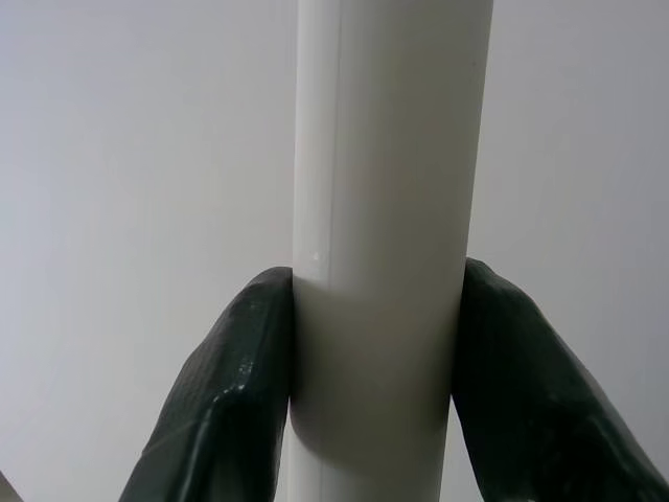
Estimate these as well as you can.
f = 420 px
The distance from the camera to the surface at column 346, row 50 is 6.7 cm.
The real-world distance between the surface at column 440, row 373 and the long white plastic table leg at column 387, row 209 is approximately 3.3 cm.
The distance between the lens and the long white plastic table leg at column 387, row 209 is 7.0 cm.
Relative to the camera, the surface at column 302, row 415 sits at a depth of 8.2 cm.
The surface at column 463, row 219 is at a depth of 7.6 cm.
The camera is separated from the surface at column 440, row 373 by 7.8 cm.
